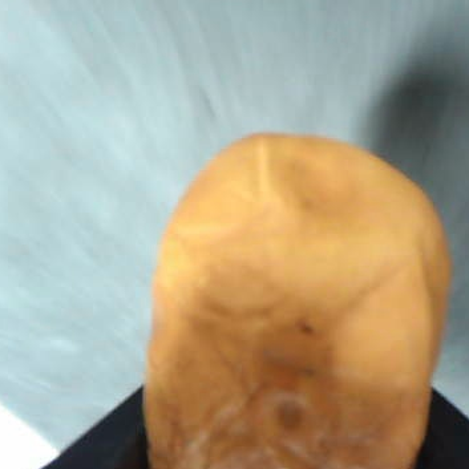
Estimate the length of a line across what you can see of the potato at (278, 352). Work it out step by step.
Physical span ≈ 4.2 cm
Opposite edges: (149, 343), (434, 365)
Span in pixels = sqrt((434 - 149)^2 + (365 - 343)^2) = 286 px
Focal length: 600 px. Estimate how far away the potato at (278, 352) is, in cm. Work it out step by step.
Distance from the camera = focal length * physical span / span in pixels = 600 * 4.2 / 286 = 8.8 cm
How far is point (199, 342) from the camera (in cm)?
8.4
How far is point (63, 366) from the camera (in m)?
0.221
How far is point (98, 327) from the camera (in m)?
0.210
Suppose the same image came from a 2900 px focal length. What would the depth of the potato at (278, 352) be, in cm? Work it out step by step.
Distance from the camera = focal length * physical span / span in pixels = 2900 * 4.2 / 286 = 42.6 cm
